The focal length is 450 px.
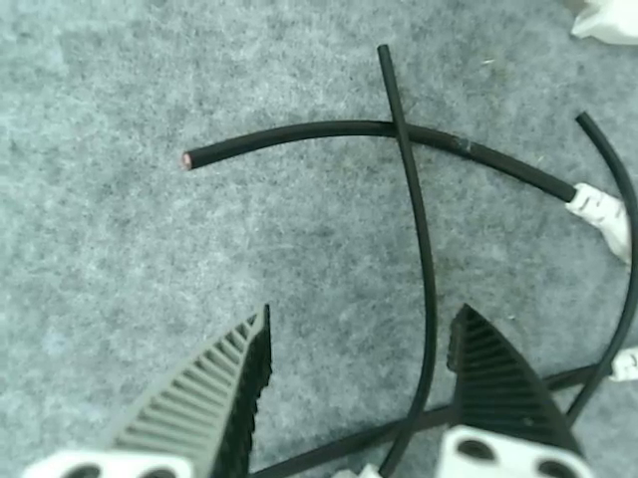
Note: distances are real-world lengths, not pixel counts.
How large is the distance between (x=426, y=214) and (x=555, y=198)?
45 millimetres

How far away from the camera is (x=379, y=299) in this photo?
0.144m

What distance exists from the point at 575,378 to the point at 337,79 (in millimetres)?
125

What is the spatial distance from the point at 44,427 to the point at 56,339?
1.05 inches

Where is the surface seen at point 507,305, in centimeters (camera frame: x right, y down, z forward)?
(6.3, 2.2, 15.0)

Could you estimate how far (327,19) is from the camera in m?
0.137

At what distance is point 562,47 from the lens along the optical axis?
0.147 metres

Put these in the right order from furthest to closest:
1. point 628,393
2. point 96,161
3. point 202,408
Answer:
point 628,393, point 96,161, point 202,408

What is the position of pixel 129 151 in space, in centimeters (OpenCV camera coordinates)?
(-5.5, -2.5, 13.1)

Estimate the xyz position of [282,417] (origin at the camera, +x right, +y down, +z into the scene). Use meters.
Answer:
(-0.011, 0.056, 0.142)

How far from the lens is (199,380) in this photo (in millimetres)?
94

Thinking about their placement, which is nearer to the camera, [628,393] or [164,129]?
[164,129]

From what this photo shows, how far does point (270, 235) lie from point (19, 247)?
71 mm

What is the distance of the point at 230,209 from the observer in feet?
0.446

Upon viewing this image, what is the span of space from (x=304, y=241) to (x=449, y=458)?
0.081 metres

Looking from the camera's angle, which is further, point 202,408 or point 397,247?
point 397,247

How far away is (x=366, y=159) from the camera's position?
0.141m

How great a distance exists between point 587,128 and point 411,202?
64 millimetres

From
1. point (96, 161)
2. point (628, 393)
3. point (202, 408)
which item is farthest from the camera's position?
point (628, 393)

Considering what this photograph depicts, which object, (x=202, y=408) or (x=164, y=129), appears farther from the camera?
(x=164, y=129)

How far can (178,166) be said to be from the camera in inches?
5.25

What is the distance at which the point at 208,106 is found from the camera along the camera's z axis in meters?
0.134

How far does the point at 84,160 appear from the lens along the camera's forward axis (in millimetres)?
130
